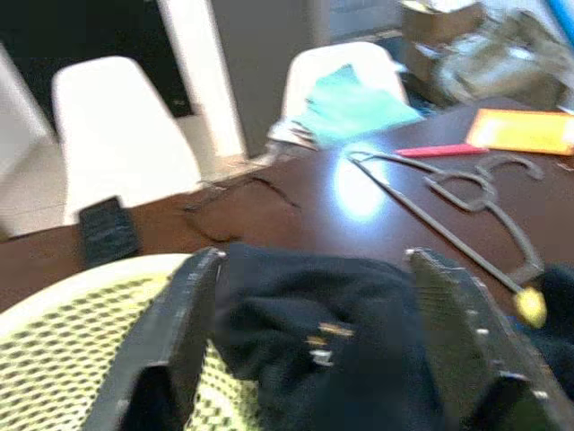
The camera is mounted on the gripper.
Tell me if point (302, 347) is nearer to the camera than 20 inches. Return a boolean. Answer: true
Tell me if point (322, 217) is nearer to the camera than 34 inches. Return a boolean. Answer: true
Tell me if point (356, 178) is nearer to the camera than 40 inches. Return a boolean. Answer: true
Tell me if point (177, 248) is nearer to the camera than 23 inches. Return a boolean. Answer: true
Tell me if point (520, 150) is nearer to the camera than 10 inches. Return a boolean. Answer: false
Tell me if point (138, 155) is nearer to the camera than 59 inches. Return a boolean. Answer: true
